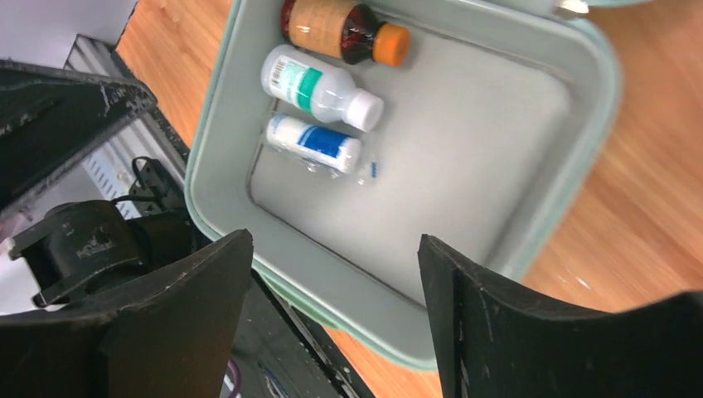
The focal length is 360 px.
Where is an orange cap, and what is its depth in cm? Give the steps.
Location: (391, 45)
Edge pixels: (386, 64), (397, 26)
Size in the image = √((397 - 386)² + (64 - 26)²) = 40 px
True size ≈ 2.7 cm
Distance from the camera = focal length × true size / size in the image = 360 × 2.7 / 40 = 24.3 cm
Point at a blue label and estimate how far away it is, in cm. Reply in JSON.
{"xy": [321, 138], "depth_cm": 29.3}
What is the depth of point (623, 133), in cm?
23.6
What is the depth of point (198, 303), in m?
0.098
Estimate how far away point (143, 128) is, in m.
0.431
